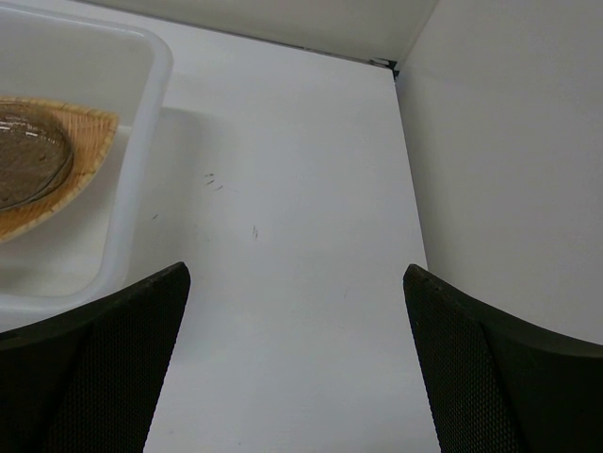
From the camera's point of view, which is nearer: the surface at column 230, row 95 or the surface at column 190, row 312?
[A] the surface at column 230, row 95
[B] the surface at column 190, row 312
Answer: B
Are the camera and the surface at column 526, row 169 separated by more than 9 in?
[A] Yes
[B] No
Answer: A
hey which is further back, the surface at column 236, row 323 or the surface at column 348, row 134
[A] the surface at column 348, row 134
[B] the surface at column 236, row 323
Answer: A
